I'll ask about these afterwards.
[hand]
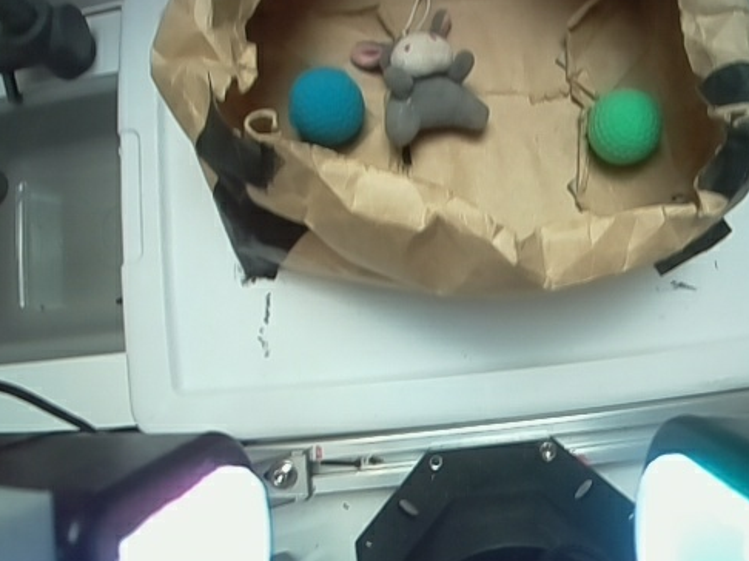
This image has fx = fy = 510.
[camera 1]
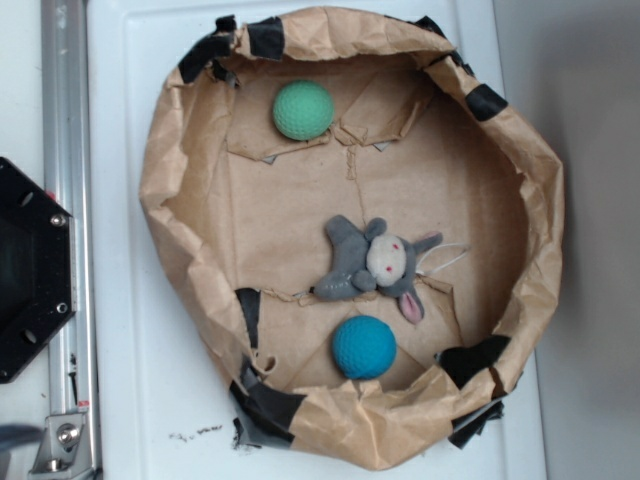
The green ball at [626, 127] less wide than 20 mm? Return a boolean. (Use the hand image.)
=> false
